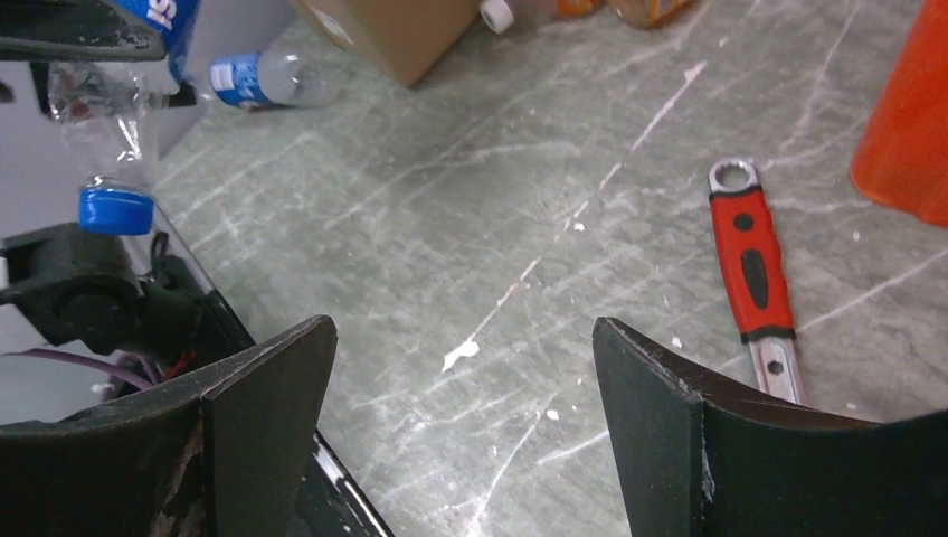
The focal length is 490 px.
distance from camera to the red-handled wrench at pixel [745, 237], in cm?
Estimated at 31.6 cm.

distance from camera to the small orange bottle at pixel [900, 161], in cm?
Estimated at 27.0 cm.

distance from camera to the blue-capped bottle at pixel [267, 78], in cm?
Estimated at 54.8 cm.

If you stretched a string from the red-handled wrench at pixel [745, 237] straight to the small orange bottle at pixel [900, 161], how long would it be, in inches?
approx 3.5 in

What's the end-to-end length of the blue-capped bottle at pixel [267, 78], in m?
Around 0.141 m, longest side.

